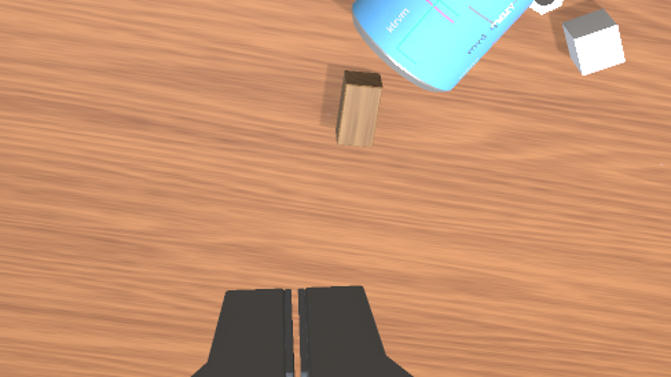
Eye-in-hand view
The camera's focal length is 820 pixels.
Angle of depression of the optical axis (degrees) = 56°
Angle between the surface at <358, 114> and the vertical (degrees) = 90°
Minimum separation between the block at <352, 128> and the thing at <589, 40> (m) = 0.102 m
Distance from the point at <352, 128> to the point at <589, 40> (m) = 0.133 m
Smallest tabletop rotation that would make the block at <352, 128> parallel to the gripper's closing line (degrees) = 82°
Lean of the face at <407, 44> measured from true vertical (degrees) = 72°
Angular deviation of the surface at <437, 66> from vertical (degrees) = 75°
